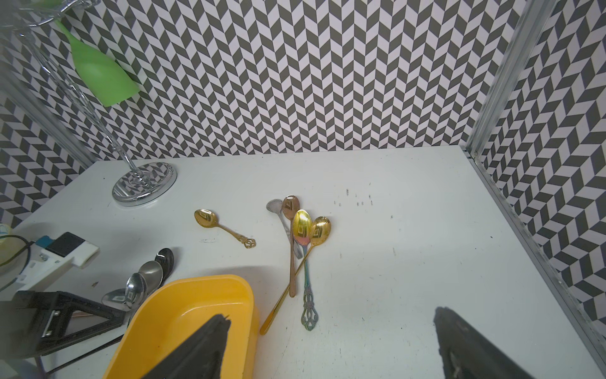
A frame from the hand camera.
The camera's distance to pixel (x=444, y=33) comes out to 43.5 cm.
The range offset of pixel (x=109, y=136) beyond pixel (x=238, y=247) is 8.6 cm.
Looking through the camera, pixel (x=530, y=105) is about 42.8 cm away.
In the comparison between pixel (x=86, y=154) and pixel (x=292, y=64), the closer to the camera is pixel (x=292, y=64).
The photo places pixel (x=362, y=136) at a depth of 59.4 cm.
Pixel (x=362, y=136) and pixel (x=86, y=154) sit about 88.0 cm from each other.
